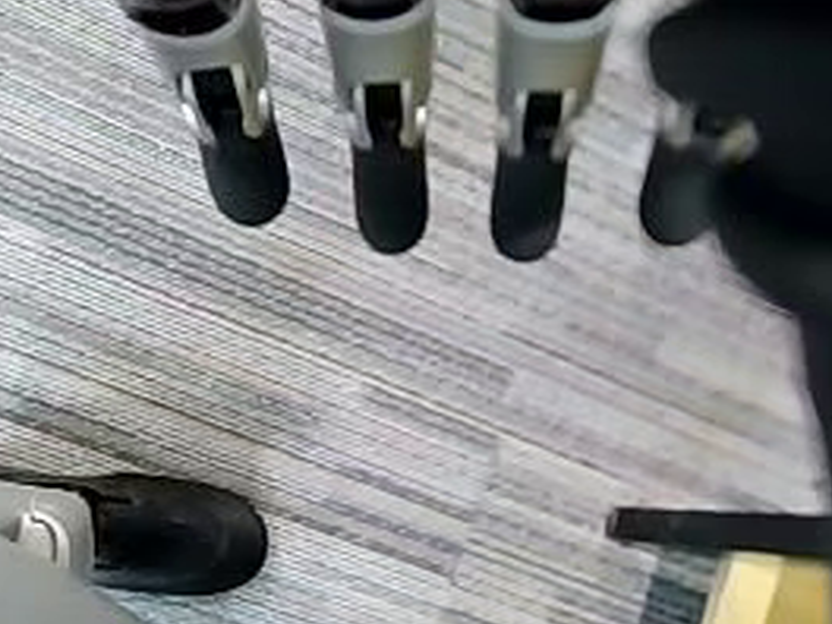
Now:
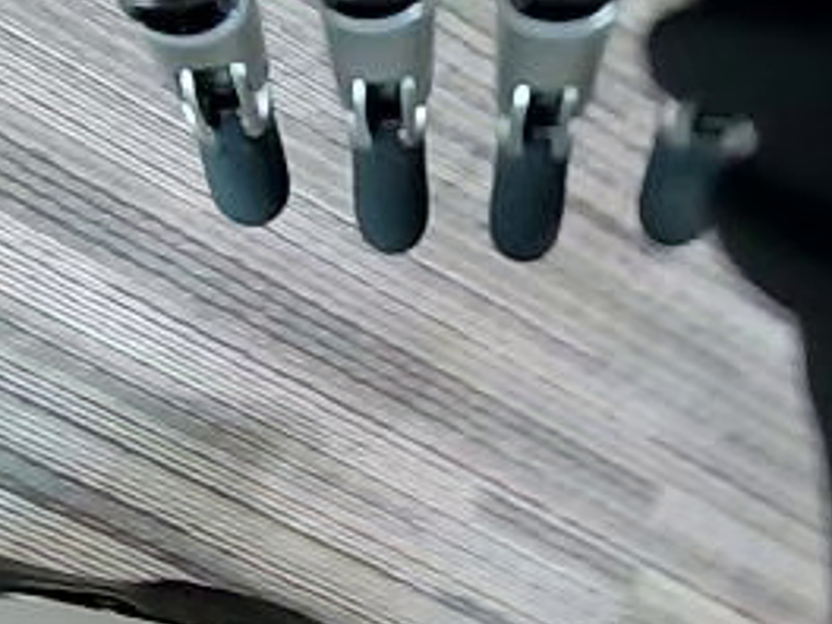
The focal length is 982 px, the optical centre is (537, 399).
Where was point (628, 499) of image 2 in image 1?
[487, 382]
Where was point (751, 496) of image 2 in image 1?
[589, 371]
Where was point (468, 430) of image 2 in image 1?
[351, 338]
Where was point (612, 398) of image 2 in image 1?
[468, 305]
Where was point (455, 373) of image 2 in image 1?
[336, 295]
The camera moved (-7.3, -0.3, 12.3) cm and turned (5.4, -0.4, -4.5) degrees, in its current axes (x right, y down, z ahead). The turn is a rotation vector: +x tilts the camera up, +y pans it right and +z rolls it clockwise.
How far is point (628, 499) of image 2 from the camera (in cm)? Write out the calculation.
Same point in image 1: (487, 382)
Lens distortion: small
Corrected for the turn = (487, 382) rotated by (-5.4, 0.4, 4.5) degrees = (492, 471)
Shift in x = 492 - 628 = -136 px
Pixels from centre = 492 - 537 = -45 px
Depth = (focal length * move right - pixels from centre * move ahead) / shift = (982 * (-7.3) - (-45) * 12.3) / (-136) = (-7168.6 - (-553.5)) / (-136) = -6615.1 / (-136) = 48.6 cm
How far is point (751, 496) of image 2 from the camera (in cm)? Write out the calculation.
Same point in image 1: (589, 371)
Lens distortion: small
Corrected for the turn = (589, 371) rotated by (-5.4, 0.4, 4.5) degrees = (594, 468)
Shift in x = 594 - 751 = -157 px
Pixels from centre = 594 - 537 = 57 px
Depth = (focal length * move right - pixels from centre * move ahead) / shift = (982 * (-7.3) - 57 * 12.3) / (-157) = (-7168.6 - 701.1) / (-157) = -7869.7 / (-157) = 50.1 cm
